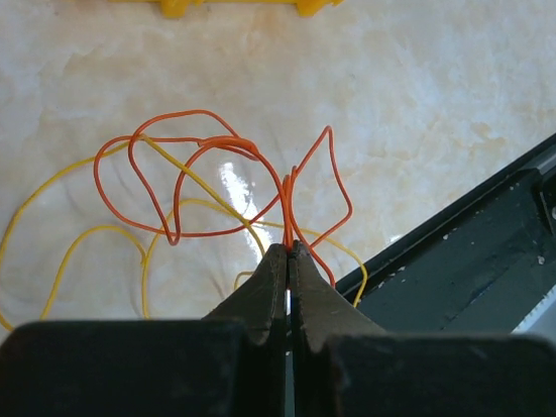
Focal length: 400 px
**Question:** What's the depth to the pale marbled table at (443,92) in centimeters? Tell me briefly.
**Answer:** Estimated at 32.6cm.

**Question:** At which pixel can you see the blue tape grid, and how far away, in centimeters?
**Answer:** I can't spot any blue tape grid.

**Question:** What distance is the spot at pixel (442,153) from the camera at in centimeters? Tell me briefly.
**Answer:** The camera is 32.3cm from the spot at pixel (442,153).

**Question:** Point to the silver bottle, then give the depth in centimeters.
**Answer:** There isn't a silver bottle in this view.

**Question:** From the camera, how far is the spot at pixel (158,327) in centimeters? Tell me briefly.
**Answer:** It's 3.5cm away.

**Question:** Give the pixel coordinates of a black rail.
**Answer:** (483,252)

